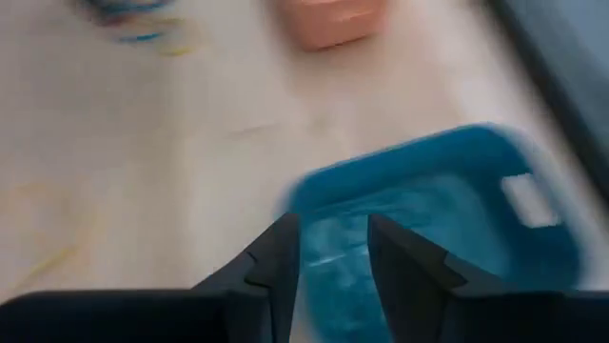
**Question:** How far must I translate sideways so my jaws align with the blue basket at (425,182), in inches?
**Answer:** 3.0 in right.

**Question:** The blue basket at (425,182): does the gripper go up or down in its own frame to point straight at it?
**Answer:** Down.

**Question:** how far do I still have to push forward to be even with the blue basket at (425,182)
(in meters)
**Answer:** 0.112 m.

